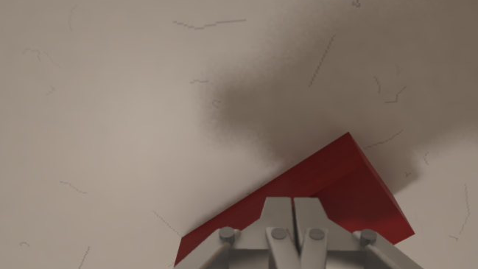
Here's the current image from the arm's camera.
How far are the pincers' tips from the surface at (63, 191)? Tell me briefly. The surface at (63, 191) is 0.102 m away.
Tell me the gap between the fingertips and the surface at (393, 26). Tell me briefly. The gap is 0.078 m.
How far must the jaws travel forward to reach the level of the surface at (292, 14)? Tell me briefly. The surface at (292, 14): 0.031 m.
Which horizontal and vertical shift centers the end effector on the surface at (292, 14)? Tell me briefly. Adjust 0.000 m right and 0.066 m up.
